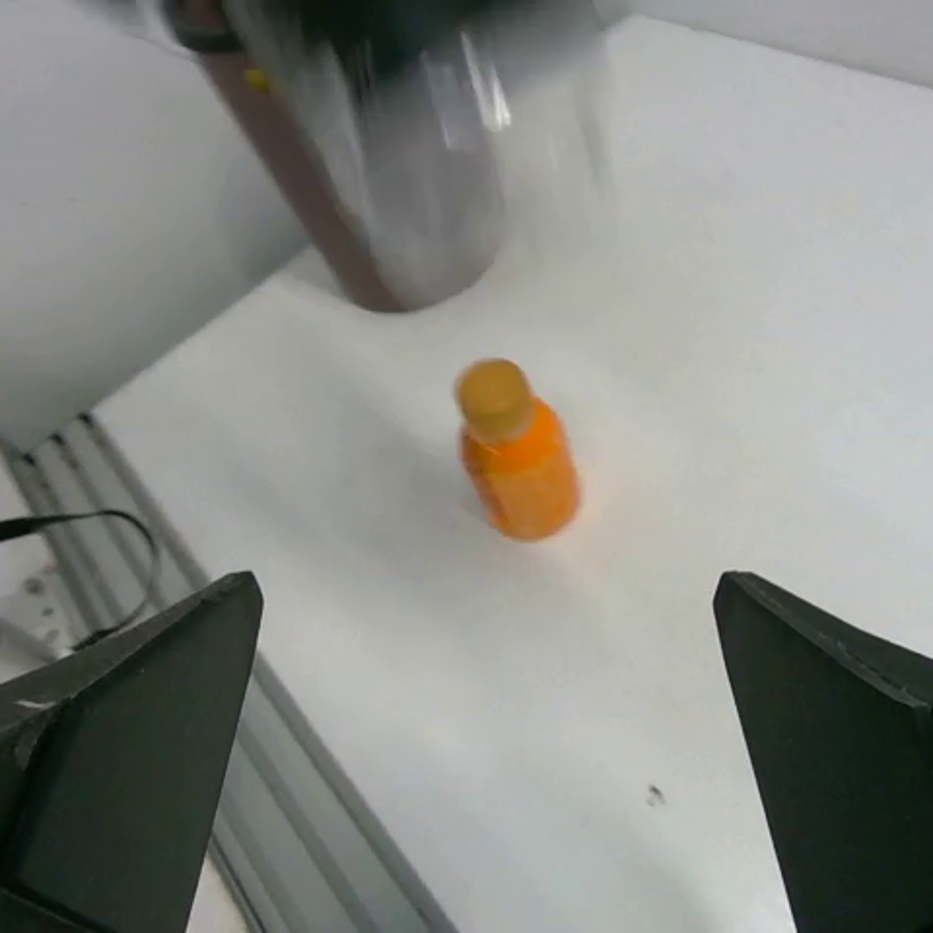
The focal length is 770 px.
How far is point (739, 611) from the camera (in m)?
0.14
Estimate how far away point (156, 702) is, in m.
0.10
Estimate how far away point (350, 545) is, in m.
0.52
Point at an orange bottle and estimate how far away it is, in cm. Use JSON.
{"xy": [514, 446], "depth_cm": 41.9}
